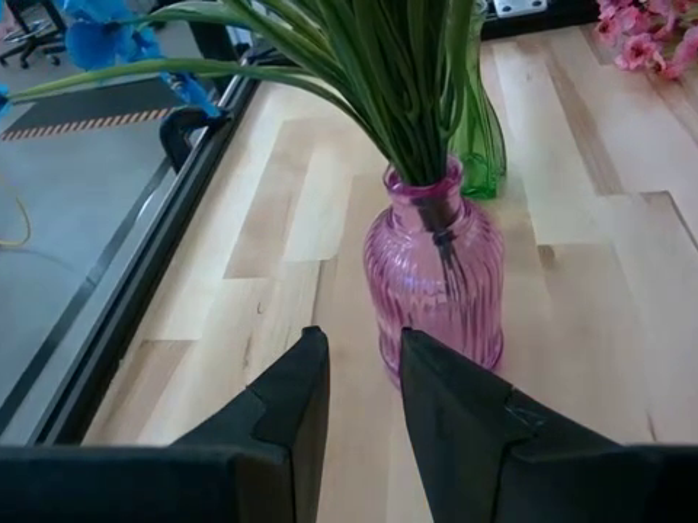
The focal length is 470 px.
**How far into the scene is the spot at column 329, row 130, counting from the camera? Reply in plain English.**
The camera's distance to the spot at column 329, row 130 comes out to 460mm.

**How far does the spot at column 476, row 278 lie from the point of view of this shot? Reply in plain English.**
In camera coordinates, the spot at column 476, row 278 has a depth of 192mm.

**Is the distance from the camera to the spot at column 588, row 350 smaller than the distance from the camera to the pink vase at column 434, row 284? Answer yes or no.**
No.

**Camera distance of the spot at column 394, row 228? Reply in plain English.**
Seen from the camera, the spot at column 394, row 228 lies at a depth of 193mm.

**Between the pink vase at column 434, row 284 and the spot at column 588, row 350, what's the distance? Reply in plain English.**
The direct distance between the pink vase at column 434, row 284 and the spot at column 588, row 350 works out to 117mm.

